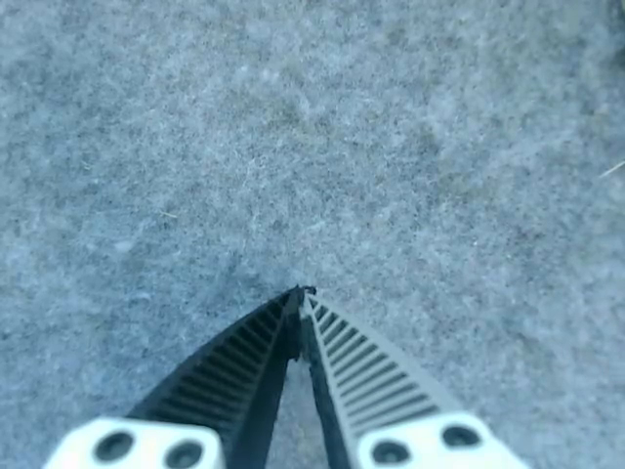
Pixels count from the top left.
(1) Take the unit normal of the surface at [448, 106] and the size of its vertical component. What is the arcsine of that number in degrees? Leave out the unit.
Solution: 90
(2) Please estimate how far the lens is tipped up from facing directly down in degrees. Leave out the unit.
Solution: 8
